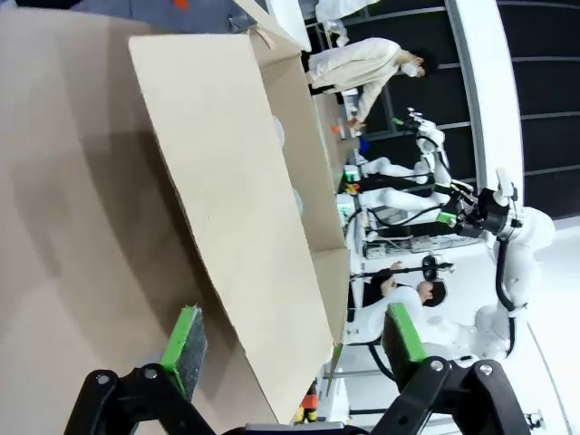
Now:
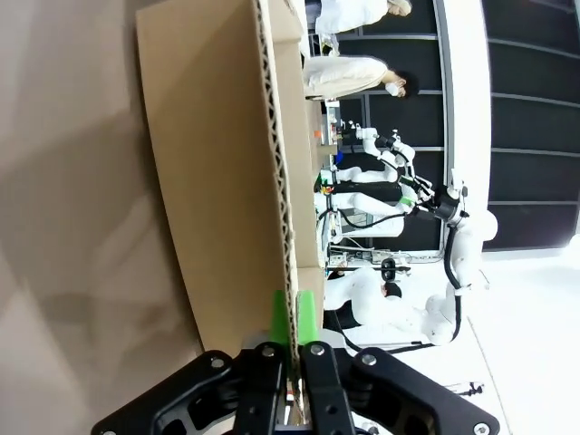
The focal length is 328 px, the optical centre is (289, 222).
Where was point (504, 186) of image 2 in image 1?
[537, 154]
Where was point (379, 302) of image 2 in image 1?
[421, 324]
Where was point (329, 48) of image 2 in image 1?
[336, 35]
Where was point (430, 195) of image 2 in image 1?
[473, 203]
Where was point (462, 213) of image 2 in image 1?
[514, 222]
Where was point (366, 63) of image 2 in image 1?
[375, 46]
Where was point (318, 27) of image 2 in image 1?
[319, 15]
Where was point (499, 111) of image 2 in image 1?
[522, 76]
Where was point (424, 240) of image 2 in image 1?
hidden
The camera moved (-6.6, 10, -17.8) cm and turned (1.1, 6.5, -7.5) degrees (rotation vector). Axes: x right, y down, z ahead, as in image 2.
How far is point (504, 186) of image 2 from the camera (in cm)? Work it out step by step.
Match in image 1: (537, 154)
Lens distortion: too large to triangulate
Estimated depth ≈ 437.2 cm
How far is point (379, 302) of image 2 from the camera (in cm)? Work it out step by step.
Match in image 1: (421, 324)
Lens distortion: too large to triangulate
Estimated depth ≈ 114.7 cm
